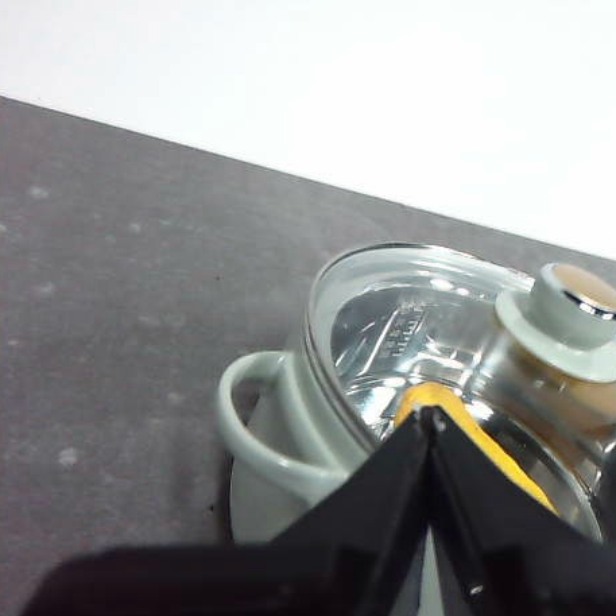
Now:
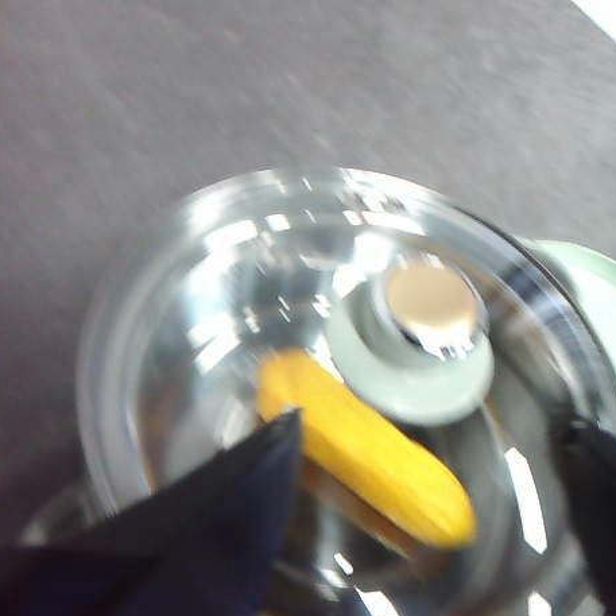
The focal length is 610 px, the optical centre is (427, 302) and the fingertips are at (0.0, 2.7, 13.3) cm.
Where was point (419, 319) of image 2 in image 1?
[578, 291]
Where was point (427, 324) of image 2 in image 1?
[584, 295]
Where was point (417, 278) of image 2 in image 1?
[577, 276]
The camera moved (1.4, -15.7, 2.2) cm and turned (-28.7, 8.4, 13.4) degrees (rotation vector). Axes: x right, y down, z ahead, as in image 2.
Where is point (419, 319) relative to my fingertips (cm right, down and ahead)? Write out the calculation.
Match in image 1: (578, 291)
Lens distortion: small
With the camera's turn undone = (578, 291) rotated by (28.7, -8.4, -13.4) degrees = (454, -70)
Shift in y = -70 − 319 = -389 px
Pixels from centre = -70 − 302 = -372 px
Depth = (focal length × move down − pixels from centre × move ahead) ÷ shift = (610 × (-15.7) − (-372) × 2.2) ÷ (-389) = (-9577 − (-818.4)) ÷ (-389) = -8758.6 ÷ (-389) = 22.5 cm
Right of the camera = (x − centre x) × depth ÷ focal length = (419 − 427) × 22.5 ÷ 610 = -0.3 cm
Down from the camera = (y − centre y) × depth ÷ focal length = (319 − 302) × 22.5 ÷ 610 = 0.6 cm
Offset = (right, down, depth) − fingertips = (-0.3, 0.6, 22.5) − (0.0, 2.7, 13.3) = (-0.3, -2.1, 9.2) cm
If I closed now, would that point be between the fingertips? no
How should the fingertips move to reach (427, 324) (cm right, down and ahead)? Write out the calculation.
Match in image 1: (584, 295)
Lens distortion: small
With the camera's turn undone = (584, 295) rotated by (28.7, -8.4, -13.4) degrees = (462, -66)
Shift in y = -66 − 324 = -390 px
Pixels from centre = -66 − 302 = -368 px
Depth = (focal length × move down − pixels from centre × move ahead) ÷ shift = (610 × (-15.7) − (-368) × 2.2) ÷ (-390) = (-9577 − (-809.6)) ÷ (-390) = -8767.4 ÷ (-390) = 22.5 cm
Right of the camera = (x − centre x) × depth ÷ focal length = (427 − 427) × 22.5 ÷ 610 = 0.0 cm
Down from the camera = (y − centre y) × depth ÷ focal length = (324 − 302) × 22.5 ÷ 610 = 0.8 cm
Offset = (right, down, depth) − fingertips = (0.0, 0.8, 22.5) − (0.0, 2.7, 13.3) = (0.0, -1.9, 9.2) cm
If I closed now, would that point be between the fingertips? no
